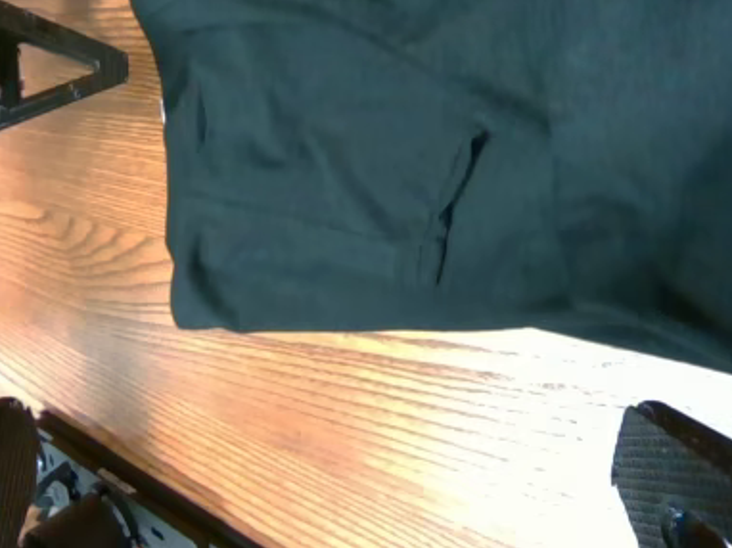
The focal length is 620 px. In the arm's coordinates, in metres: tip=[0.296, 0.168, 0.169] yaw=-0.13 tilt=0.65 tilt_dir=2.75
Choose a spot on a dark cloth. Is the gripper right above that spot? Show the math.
Dark cloth: pixel (550, 81)
Going straight down, the gripper lands at: (603, 201)
Error right in the picture ≈ -0.026 m
Error up in the picture ≈ 0.041 m
Picture right, in the arm's axes = (cos(yaw), sin(yaw)) = (cos(-0.13), sin(-0.13)) = (0.992, -0.130)
Picture up, in the arm's axes = (-sin(yaw), cos(yaw)) = (0.130, 0.992)
Move = error right × picture right + error up × picture up = -0.026 × (0.992, -0.130) + 0.041 × (0.130, 0.992) = (-0.020, 0.044) m
Target = tip + move = (0.296, 0.168) + (-0.020, 0.044) = (0.276, 0.212) m
Length of the move = √((-0.020)² + 0.044²) = 0.048 m
Lined up (within 0.02 m)? 0.048 ≥ 0.02, so no
